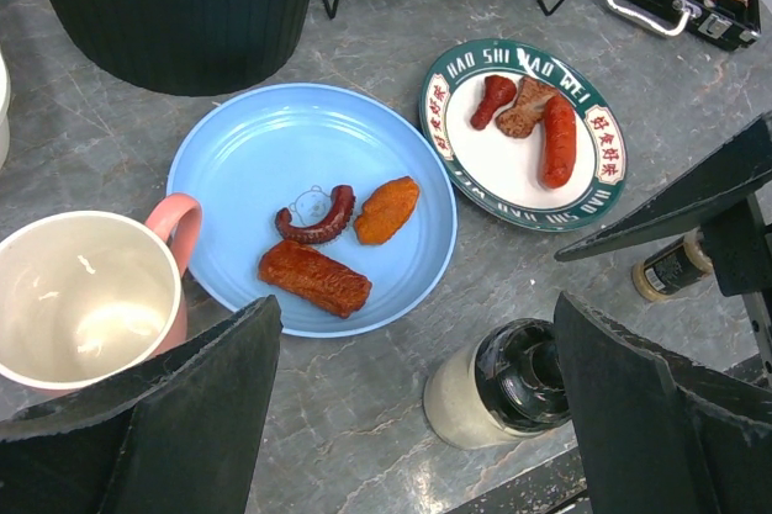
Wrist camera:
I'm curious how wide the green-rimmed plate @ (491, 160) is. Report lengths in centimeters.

Roughly 19.6 centimeters.

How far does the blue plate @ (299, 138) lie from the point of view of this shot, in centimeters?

Estimated at 40.9 centimeters.

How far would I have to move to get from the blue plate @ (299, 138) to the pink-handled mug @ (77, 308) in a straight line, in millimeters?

190 millimeters or so.

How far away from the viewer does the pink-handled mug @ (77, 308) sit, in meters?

Roughly 0.291 meters from the viewpoint.

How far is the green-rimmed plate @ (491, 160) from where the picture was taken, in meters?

Roughly 0.460 meters from the viewpoint.

